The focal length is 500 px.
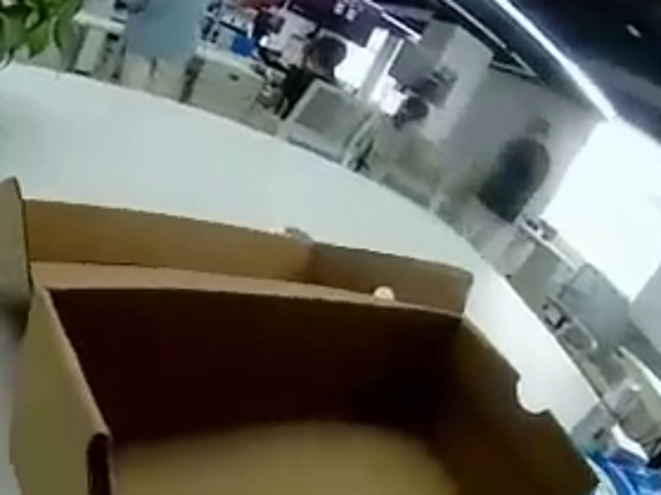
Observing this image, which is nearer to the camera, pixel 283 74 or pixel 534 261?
pixel 283 74

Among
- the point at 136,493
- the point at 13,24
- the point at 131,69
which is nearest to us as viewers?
the point at 136,493

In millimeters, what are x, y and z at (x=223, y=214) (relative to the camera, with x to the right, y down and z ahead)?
(-111, -36, 528)

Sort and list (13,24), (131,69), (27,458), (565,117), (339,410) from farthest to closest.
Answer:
1. (565,117)
2. (131,69)
3. (13,24)
4. (339,410)
5. (27,458)

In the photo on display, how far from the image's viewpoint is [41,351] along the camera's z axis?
13.0cm

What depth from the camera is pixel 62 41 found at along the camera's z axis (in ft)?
1.508

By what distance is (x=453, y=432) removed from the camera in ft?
1.086

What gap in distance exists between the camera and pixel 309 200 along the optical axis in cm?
74.8

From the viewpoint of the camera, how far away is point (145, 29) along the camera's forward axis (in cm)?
232.4

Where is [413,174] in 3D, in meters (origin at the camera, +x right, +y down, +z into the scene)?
(0.564, -0.504, 3.306)

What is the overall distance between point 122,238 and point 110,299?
0.546 ft

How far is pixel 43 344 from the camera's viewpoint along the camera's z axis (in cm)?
13.0

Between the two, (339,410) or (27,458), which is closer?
(27,458)

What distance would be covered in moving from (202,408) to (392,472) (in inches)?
5.17

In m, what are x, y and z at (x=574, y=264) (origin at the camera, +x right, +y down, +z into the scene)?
(2.201, -0.015, 4.132)

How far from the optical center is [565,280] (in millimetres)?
3897

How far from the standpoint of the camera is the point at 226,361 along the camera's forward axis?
0.715ft

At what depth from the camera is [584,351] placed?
2.653 metres

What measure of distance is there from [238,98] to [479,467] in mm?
2853

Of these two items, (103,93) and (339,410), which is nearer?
(339,410)

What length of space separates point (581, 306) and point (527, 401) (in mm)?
3318

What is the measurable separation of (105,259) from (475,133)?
5708mm

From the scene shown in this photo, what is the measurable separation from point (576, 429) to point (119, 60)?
269.7 cm
